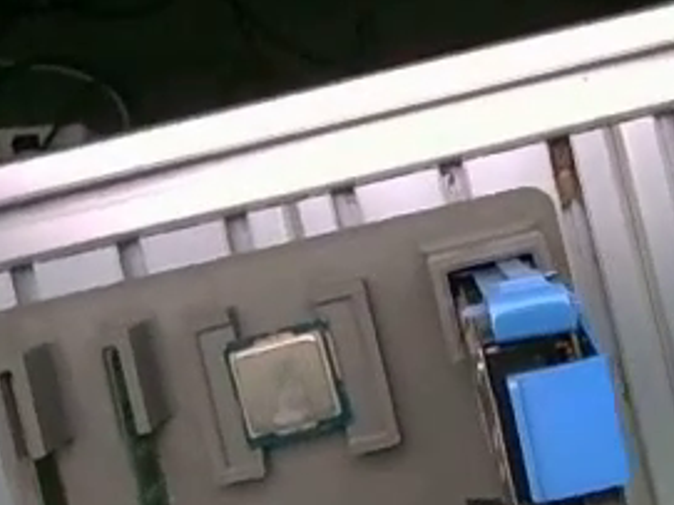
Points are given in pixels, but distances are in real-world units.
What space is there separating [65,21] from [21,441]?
3.153 ft

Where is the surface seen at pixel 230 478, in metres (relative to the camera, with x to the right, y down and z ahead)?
(-0.035, 0.076, 0.349)

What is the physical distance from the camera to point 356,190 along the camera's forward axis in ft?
1.165

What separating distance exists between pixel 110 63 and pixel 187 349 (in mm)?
929

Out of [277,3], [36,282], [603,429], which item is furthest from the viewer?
[277,3]

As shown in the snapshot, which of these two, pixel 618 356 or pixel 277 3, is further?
pixel 277 3

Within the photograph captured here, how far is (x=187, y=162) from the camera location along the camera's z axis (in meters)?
0.362

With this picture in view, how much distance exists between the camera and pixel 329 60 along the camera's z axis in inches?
46.42

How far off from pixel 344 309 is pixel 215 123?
8.2 centimetres

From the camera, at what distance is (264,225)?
0.359m

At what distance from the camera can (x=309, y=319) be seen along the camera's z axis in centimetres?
34.8

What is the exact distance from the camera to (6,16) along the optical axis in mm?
1226

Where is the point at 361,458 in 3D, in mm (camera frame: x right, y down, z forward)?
(10, 72, 353)

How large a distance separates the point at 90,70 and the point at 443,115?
3.095 ft

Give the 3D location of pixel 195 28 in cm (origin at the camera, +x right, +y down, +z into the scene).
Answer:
(-16.9, -27.1, 119.6)

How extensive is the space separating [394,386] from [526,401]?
0.155 meters

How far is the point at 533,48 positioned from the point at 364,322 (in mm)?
114

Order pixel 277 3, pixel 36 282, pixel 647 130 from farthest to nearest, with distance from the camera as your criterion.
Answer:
pixel 277 3 > pixel 36 282 > pixel 647 130

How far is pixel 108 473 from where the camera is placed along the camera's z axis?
36.3 centimetres

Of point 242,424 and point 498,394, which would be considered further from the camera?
point 242,424

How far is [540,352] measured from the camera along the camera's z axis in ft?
0.644

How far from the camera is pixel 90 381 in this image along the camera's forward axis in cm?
36.1

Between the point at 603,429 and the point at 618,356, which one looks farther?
the point at 618,356
